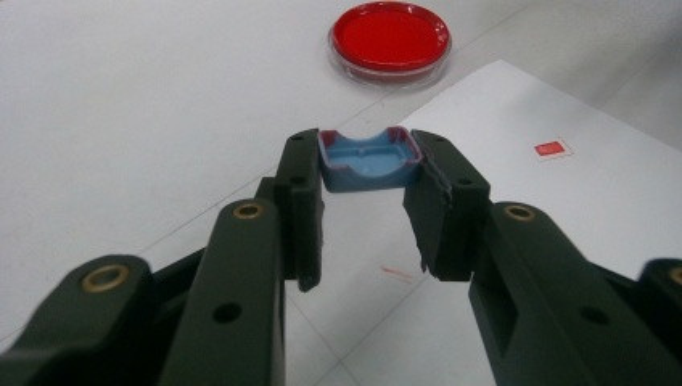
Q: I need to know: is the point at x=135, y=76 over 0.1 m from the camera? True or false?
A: True.
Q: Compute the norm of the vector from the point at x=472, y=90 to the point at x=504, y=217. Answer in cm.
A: 16.8 cm.
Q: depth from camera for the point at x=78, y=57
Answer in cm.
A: 23.9 cm.
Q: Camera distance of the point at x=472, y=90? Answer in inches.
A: 8.5 in.
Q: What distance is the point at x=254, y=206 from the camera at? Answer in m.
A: 0.073 m.
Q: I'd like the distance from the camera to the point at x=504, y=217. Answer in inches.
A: 2.7 in.
